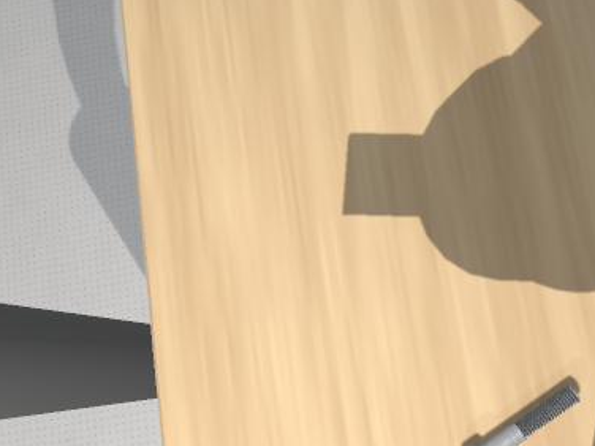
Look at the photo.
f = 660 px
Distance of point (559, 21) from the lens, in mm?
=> 281 mm or so.
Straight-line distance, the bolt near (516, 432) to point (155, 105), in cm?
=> It comes to 21 cm.
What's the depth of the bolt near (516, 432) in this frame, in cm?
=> About 24 cm.
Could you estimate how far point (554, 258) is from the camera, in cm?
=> Estimated at 26 cm.
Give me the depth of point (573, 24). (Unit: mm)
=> I'd estimate 279 mm.
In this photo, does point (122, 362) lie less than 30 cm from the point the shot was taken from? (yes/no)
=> No.
